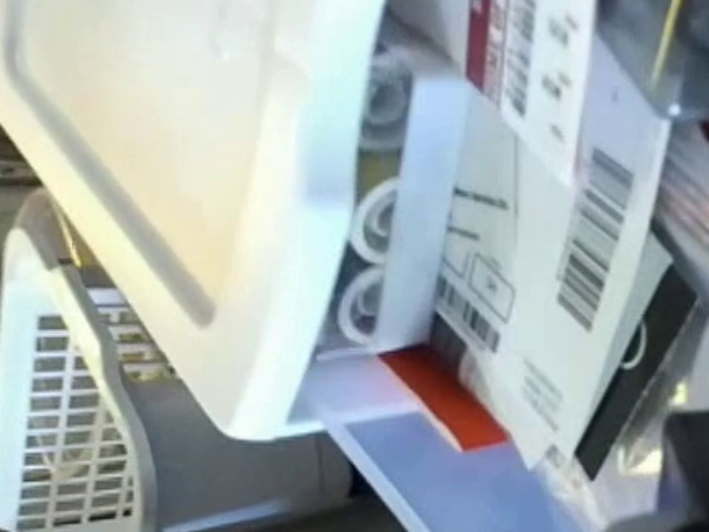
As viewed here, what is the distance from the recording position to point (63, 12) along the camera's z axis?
34.7cm

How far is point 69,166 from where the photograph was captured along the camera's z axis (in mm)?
336

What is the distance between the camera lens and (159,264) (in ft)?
0.979

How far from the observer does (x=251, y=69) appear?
25.2 cm

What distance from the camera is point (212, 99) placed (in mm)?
269

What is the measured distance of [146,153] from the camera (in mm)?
304

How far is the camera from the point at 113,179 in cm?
32.4

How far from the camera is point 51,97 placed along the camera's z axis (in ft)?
1.182
